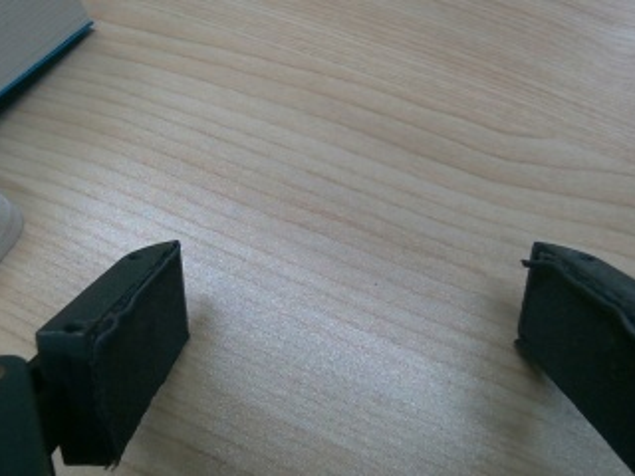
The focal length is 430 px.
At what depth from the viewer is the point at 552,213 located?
116 millimetres

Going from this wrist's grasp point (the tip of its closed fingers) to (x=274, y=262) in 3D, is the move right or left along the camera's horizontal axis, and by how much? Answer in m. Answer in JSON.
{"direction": "left", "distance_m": 0.019}

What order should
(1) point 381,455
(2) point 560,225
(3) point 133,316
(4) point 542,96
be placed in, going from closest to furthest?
(3) point 133,316 < (1) point 381,455 < (2) point 560,225 < (4) point 542,96

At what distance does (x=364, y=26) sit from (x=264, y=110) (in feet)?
0.17

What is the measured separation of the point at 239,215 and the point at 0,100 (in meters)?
0.09

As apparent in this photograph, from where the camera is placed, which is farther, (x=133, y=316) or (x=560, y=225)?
(x=560, y=225)

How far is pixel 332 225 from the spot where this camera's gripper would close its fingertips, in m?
0.01

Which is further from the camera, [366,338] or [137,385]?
[366,338]

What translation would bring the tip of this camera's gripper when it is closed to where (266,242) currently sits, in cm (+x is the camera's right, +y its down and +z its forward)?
(-2.2, -0.5, 0.0)

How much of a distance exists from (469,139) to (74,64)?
130mm

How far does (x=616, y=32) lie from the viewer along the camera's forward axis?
148 mm

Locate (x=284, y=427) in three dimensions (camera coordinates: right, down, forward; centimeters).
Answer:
(-0.7, 4.1, 9.2)

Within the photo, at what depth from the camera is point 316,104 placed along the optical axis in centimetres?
13.4

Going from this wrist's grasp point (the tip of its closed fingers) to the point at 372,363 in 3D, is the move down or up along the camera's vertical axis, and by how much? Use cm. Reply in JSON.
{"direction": "down", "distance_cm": 2.2}

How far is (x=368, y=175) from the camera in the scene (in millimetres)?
121

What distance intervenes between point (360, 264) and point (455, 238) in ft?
0.09

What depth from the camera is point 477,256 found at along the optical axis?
0.11 meters

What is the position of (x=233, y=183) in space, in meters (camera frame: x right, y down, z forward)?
(-0.023, -0.015, 0.120)

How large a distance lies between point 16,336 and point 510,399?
0.12 m

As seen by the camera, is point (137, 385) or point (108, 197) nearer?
point (137, 385)

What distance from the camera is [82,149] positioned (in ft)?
0.41

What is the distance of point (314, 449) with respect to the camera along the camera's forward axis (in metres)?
0.09

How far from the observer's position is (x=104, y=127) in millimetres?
130

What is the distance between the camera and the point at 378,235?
0.11 meters

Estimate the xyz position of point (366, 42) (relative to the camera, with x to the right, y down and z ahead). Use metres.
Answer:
(0.017, -0.067, 0.146)

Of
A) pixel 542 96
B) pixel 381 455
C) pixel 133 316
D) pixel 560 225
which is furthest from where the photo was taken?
pixel 542 96

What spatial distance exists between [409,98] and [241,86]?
0.175 feet
